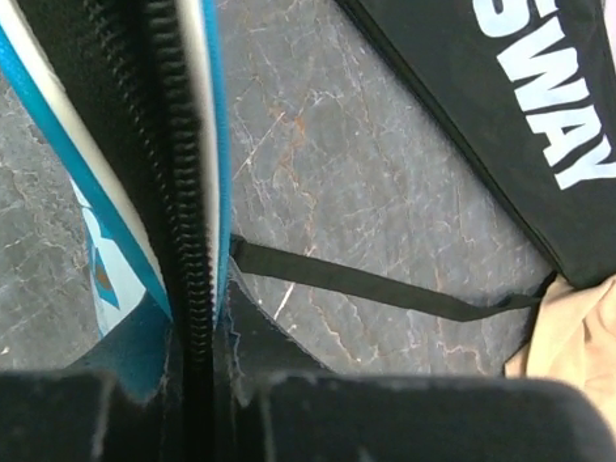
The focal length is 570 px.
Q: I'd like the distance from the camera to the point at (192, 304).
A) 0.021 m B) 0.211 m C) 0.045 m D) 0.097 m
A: D
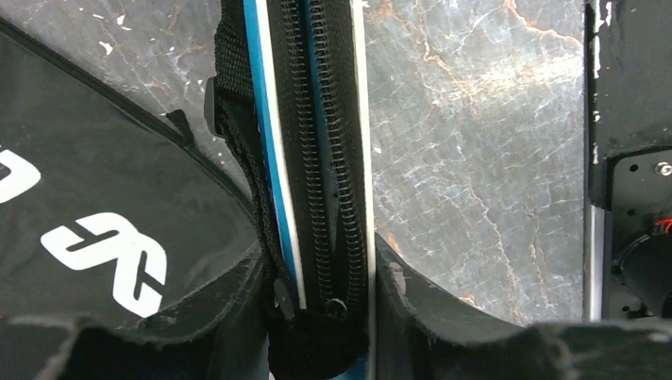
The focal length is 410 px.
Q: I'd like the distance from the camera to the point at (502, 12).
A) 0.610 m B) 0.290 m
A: B
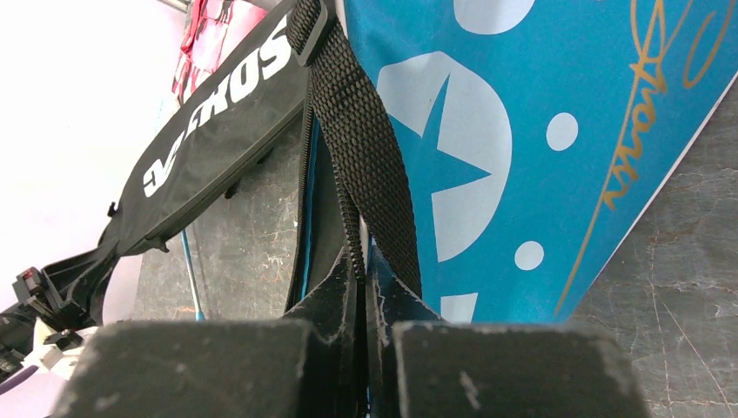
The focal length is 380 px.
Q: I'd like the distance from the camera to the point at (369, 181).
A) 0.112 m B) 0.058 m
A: A
